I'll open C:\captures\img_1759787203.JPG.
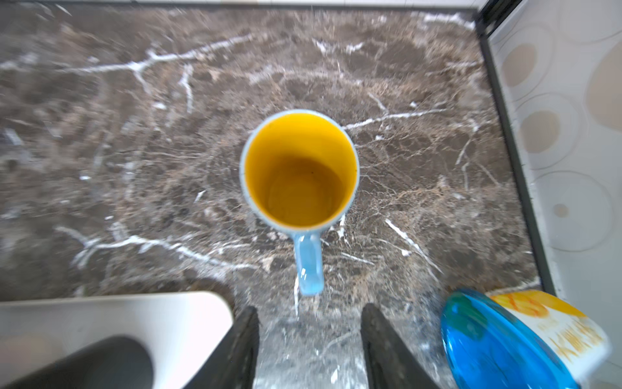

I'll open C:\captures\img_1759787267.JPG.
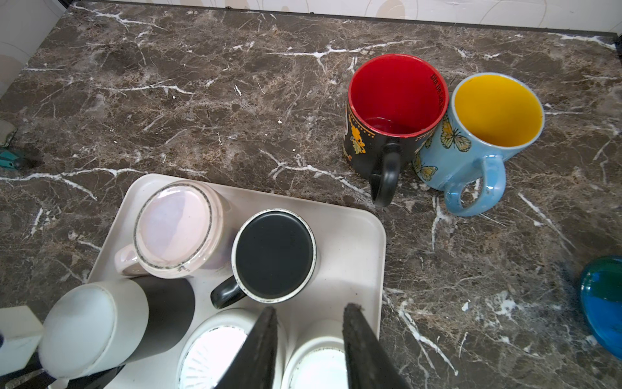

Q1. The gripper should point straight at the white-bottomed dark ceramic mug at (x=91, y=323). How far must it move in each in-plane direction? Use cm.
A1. left: 18.8 cm; down: 9.2 cm

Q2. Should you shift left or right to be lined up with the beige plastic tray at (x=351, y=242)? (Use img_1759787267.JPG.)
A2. right

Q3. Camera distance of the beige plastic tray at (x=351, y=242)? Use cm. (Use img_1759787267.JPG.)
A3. 28.9 cm

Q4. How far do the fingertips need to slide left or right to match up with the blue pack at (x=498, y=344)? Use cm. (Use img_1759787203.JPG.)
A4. right: 15.6 cm

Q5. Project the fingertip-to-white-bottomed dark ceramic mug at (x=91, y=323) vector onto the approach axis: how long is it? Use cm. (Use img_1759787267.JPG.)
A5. 6.0 cm

